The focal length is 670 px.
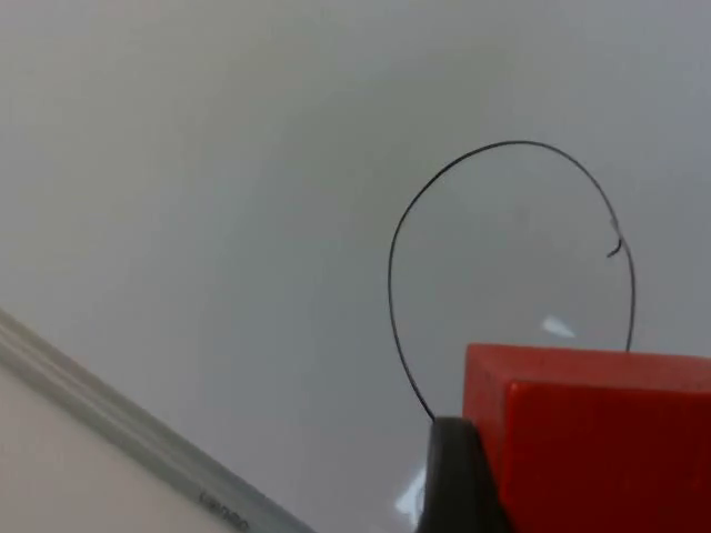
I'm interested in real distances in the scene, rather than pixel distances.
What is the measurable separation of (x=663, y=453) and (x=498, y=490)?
2.2cm

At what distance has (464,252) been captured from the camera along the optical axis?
0.237 metres

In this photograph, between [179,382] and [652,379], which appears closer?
[652,379]

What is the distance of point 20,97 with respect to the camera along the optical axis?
248 mm

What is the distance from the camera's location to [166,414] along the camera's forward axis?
0.246 m

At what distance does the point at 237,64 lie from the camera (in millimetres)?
243

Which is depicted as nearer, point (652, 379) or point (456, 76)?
point (652, 379)

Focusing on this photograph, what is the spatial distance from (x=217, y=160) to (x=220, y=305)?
2.06 inches

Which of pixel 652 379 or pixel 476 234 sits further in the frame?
pixel 476 234

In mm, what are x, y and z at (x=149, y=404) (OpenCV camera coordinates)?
(-74, 43, 246)

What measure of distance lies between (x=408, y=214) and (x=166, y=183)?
0.288 ft

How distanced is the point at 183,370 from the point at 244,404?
2.5 cm

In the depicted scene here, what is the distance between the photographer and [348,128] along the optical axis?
0.240 metres

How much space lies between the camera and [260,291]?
0.796ft

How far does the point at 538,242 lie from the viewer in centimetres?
23.6

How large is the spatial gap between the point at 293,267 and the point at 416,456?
8.0 cm

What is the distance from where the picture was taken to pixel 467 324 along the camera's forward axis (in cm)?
23.8

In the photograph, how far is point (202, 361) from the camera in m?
0.244

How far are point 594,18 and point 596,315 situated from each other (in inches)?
4.05

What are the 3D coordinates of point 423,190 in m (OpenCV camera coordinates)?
(0.024, -0.034, 0.238)

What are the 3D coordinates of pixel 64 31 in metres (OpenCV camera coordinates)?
(-0.104, -0.092, 0.247)
